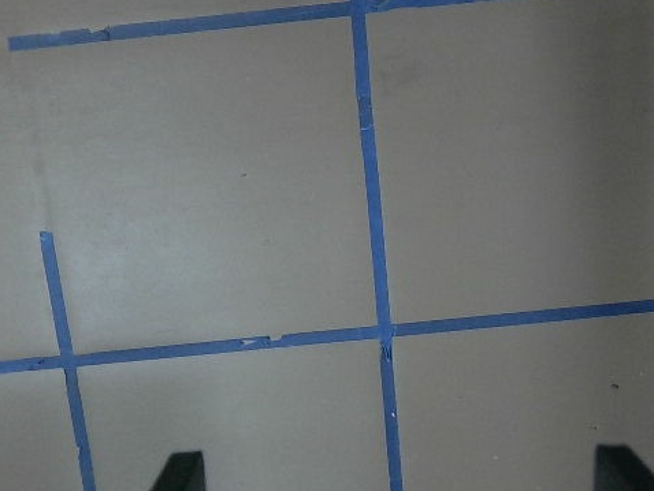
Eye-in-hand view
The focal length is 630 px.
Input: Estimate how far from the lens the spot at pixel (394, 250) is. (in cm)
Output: Roughly 47.7 cm.
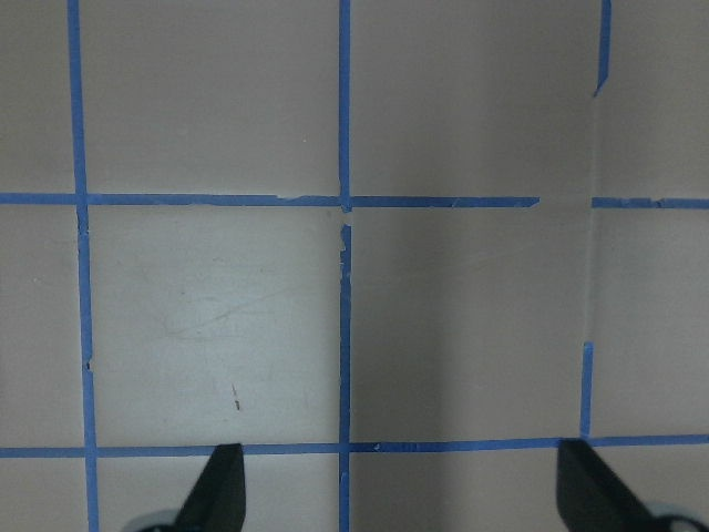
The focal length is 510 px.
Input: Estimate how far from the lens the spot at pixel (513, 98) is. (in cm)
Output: Roughly 48.2 cm.
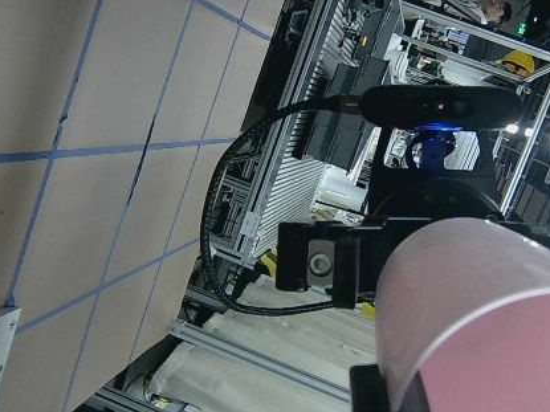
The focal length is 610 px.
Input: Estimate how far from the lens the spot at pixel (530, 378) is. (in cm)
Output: Roughly 19.2 cm.
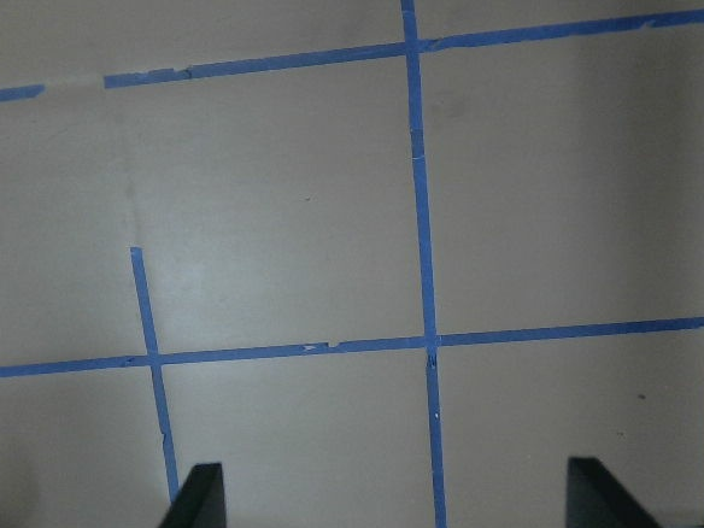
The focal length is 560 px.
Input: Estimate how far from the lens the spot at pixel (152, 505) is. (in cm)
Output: Roughly 53.0 cm.
